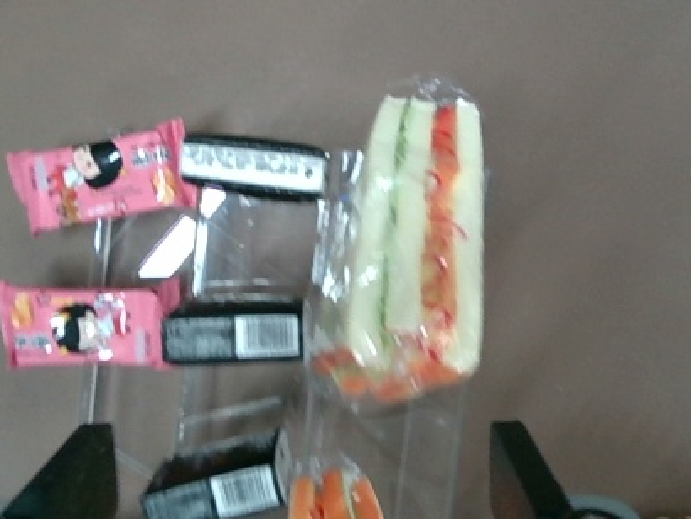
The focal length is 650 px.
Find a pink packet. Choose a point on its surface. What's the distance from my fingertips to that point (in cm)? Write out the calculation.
Where the fingertips would meet: at (308, 429), depth ~ 15.5 cm
Pink packet: at (78, 184), depth ~ 41.0 cm
Ahead = object depth - fingertip depth = 41.0 - 15.5 = 25.5 cm
Right of the fingertips ~ -16.2 cm
Down from the fingertips ~ -6.7 cm
Total distance = sqrt(ahead**2 + right**2 + down**2) = sqrt(25.5**2 + (-16.2)**2 + (-6.7)**2) = 30.9 cm
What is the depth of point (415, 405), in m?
0.478
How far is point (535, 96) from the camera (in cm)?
47.6
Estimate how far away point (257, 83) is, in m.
0.475
